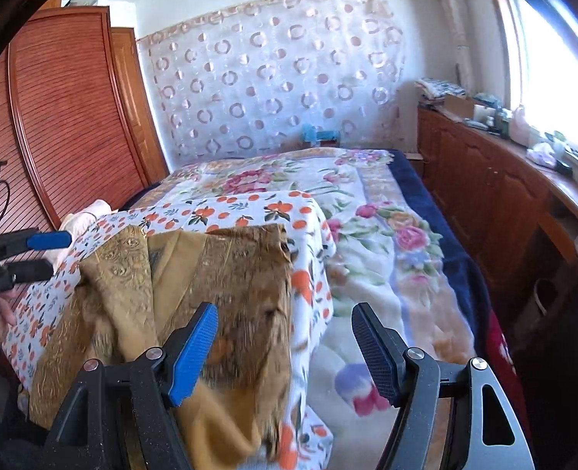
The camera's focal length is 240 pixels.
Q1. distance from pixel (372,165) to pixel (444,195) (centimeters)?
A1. 75.3 centimeters.

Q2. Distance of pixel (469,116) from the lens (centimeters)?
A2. 100.6 centimeters.

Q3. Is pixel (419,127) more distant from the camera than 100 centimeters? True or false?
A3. True.

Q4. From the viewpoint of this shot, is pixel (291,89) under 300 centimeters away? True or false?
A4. True.

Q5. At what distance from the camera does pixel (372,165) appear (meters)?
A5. 1.137 meters.

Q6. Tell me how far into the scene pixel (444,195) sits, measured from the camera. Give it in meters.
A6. 1.431 meters.

